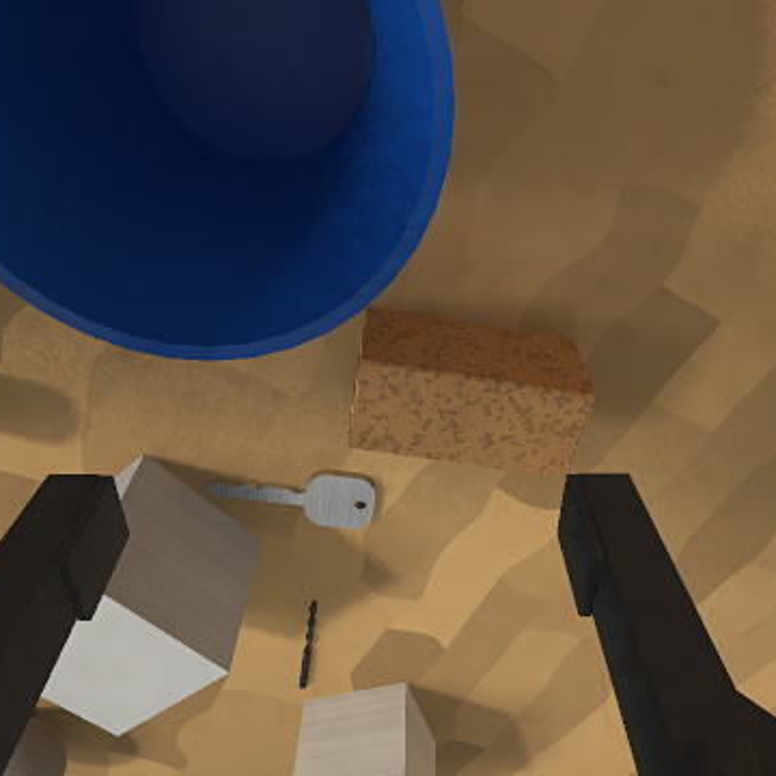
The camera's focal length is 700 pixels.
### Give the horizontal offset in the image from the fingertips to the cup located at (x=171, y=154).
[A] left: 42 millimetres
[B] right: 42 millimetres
[A]

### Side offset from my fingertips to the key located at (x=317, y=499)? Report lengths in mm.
left: 20 millimetres

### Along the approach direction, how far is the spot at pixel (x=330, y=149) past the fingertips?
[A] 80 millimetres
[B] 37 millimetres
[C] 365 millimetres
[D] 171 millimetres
[A]

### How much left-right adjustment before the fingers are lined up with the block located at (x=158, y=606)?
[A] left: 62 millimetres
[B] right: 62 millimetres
[A]

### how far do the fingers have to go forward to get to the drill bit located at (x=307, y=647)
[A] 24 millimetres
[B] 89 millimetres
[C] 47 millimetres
[B]

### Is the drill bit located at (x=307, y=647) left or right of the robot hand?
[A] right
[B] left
[B]

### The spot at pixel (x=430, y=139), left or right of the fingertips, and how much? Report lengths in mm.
right: 16 millimetres

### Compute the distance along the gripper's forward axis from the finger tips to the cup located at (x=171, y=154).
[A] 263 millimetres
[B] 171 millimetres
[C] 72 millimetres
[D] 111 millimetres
[C]

